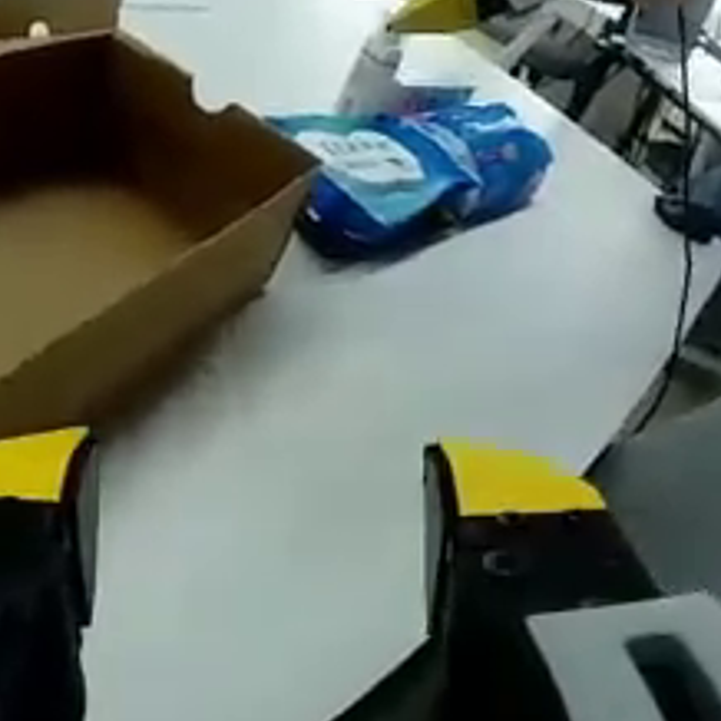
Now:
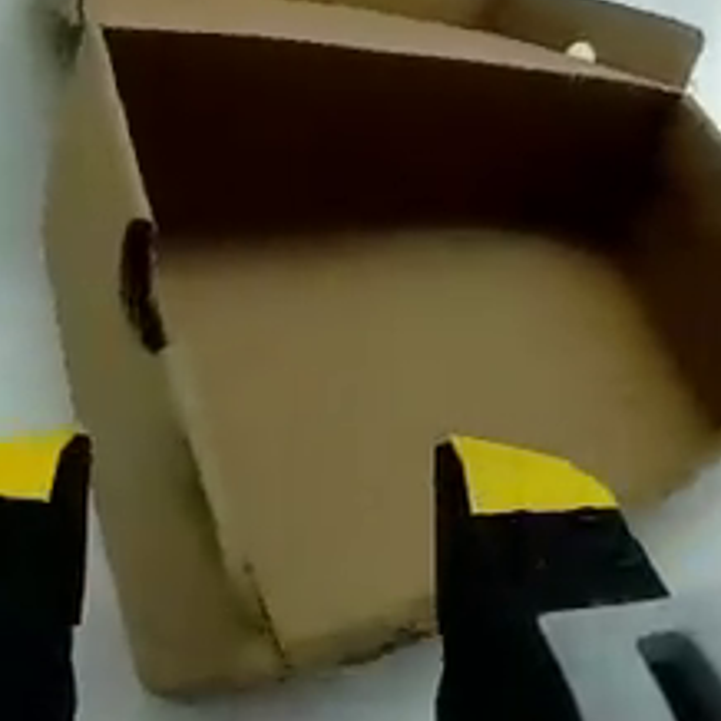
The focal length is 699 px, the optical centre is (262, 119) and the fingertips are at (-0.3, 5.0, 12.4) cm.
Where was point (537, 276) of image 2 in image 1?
[48, 219]
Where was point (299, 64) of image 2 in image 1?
out of view
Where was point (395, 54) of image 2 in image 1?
out of view
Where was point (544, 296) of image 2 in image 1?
[57, 232]
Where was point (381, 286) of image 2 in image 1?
out of view
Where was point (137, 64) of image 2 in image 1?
out of view
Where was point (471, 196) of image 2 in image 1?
out of view
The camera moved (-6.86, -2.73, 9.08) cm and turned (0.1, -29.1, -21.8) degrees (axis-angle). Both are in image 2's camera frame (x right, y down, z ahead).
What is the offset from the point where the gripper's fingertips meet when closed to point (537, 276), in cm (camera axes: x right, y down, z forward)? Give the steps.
In image 1: (48, 219)
Lens distortion: too large to triangulate
Depth by eye: about 30.0 cm
Right of the camera: about 12.7 cm
Down from the camera: about 7.2 cm
From the fingertips = (right, down, depth) - fingertips = (12.7, 7.2, 30.0) - (-0.3, 5.0, 12.4) = (13.0, 2.2, 17.6) cm
Between the fingers? no
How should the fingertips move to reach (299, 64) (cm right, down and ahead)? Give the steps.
In image 1: out of view, so can't triangulate
Depth by eye: about 21.6 cm
Right of the camera = (x - centre x) * depth / focal length = (299 - 262) * 21.6 / 699 = 1.1 cm
Down from the camera = (y - centre y) * depth / focal length = (64 - 119) * 21.6 / 699 = -1.7 cm
From the fingertips = (right, down, depth) - fingertips = (1.1, -1.7, 21.6) - (-0.3, 5.0, 12.4) = (1.4, -6.7, 9.2) cm
Between the fingers? no
